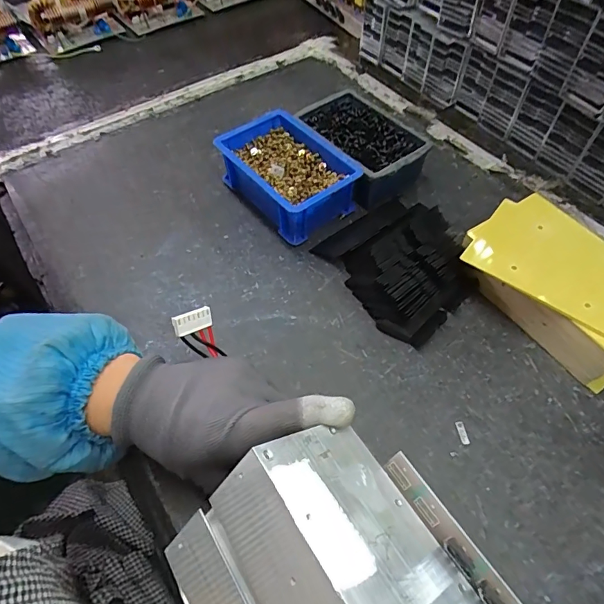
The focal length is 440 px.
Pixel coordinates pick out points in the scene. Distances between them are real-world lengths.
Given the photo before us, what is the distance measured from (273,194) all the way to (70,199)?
245 mm

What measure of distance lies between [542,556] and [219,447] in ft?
0.792

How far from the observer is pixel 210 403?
267 millimetres

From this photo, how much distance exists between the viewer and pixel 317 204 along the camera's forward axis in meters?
0.435

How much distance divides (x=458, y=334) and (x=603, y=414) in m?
0.132

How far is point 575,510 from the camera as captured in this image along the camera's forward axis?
0.323 meters

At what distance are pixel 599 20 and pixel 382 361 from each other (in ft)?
1.292

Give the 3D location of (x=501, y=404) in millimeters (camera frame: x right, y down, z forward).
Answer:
(168, 87, 369)

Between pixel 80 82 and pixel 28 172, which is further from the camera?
pixel 80 82

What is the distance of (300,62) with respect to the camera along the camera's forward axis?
0.686 m

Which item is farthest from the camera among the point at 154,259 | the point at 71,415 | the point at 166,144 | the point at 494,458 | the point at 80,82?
the point at 80,82

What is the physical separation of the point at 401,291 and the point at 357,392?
99 millimetres

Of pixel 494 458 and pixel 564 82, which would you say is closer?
pixel 494 458

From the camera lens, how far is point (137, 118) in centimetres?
56.8

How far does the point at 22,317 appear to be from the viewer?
32.3 cm

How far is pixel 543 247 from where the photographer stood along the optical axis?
0.396m

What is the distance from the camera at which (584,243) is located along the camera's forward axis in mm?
402

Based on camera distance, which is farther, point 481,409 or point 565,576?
point 481,409

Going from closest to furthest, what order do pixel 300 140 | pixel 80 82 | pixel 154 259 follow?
1. pixel 154 259
2. pixel 300 140
3. pixel 80 82

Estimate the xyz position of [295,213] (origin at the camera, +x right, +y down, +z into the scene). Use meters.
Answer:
(-0.006, -0.085, 0.423)

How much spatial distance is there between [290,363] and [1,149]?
45.5 centimetres

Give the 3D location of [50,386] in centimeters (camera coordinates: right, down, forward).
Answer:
(-15.2, 5.1, 26.5)

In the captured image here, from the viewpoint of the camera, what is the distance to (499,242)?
39.6 cm
